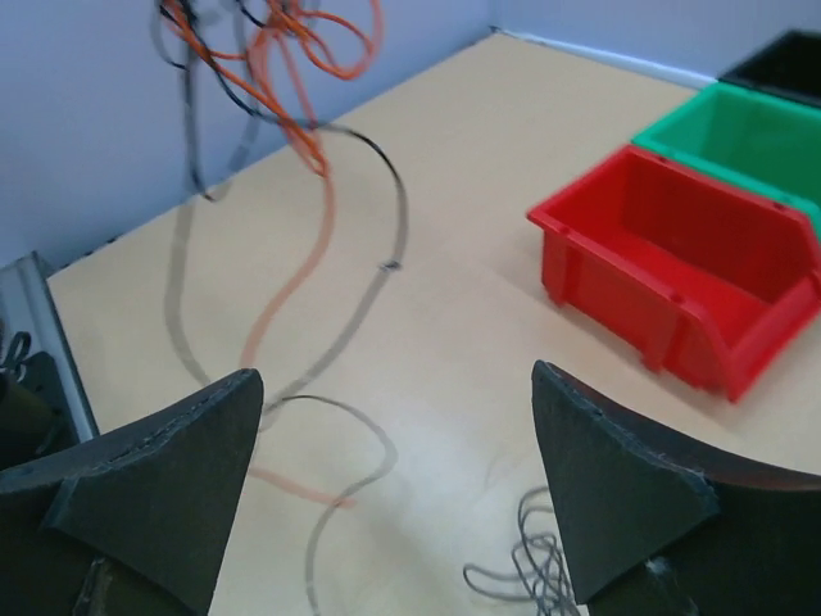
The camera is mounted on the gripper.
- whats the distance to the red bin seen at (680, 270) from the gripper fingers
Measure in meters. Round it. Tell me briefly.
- From the fingertips, the distance to the red bin seen at (680, 270) comes to 0.35 m.
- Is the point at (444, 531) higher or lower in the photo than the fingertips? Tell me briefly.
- In the photo, the point at (444, 531) appears lower than the fingertips.
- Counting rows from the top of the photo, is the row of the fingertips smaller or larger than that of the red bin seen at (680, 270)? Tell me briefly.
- The row number is larger for the fingertips.
